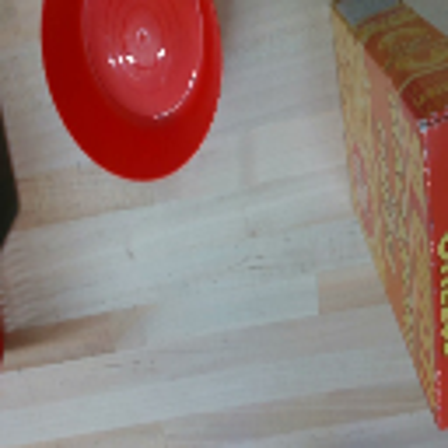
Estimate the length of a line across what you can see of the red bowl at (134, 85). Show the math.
True span ≈ 11.5 cm
Edges: (54, 91), (218, 91)
Span in pixels = 218 − 54 = 164 px
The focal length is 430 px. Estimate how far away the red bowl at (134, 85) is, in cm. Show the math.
Distance = focal length × true span / span in pixels = 430 × 11.5 / 164 = 30.2 cm
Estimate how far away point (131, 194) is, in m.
0.361
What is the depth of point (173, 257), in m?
0.384
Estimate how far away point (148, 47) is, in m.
0.319
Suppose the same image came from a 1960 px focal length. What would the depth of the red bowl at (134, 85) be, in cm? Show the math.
Distance = focal length × true span / span in pixels = 1960 × 11.5 / 164 = 137.4 cm
